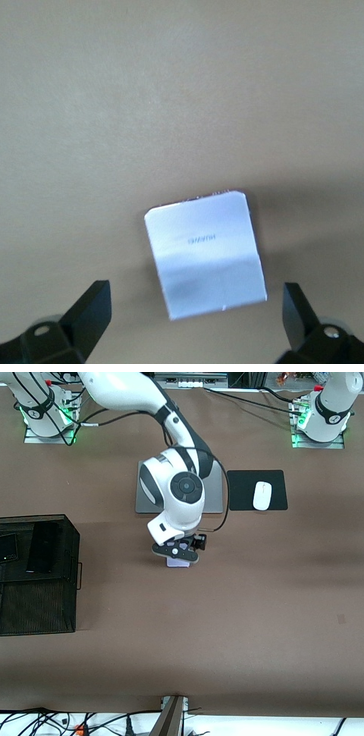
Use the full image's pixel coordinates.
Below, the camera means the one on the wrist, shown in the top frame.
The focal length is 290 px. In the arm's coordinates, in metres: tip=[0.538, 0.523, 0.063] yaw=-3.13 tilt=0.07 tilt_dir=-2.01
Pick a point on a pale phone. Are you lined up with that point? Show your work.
Pale phone: at (206, 254)
Where the gripper would land: (201, 262)
Gap right in the picture ≈ 0.004 m
Gap up in the picture ≈ 0.006 m
Picture right, in the arm's axes = (cos(yaw), sin(yaw)) = (cos(-3.13), sin(-3.13)) = (-1.000, -0.012)
Picture up, in the arm's axes = (-sin(yaw), cos(yaw)) = (0.012, -1.000)
Move = gap right · picture right + gap up · picture up = 0.004 · (-1.000, -0.012) + 0.006 · (0.012, -1.000) = (-0.004, -0.006) m
New position = tip + move = (0.538, 0.523) + (-0.004, -0.006) = (0.534, 0.517) m
Distance to move = √((-0.004)² + (-0.006)²) = 0.007 m
Lined up (within 0.02 m)? 0.007 < 0.02, so yes
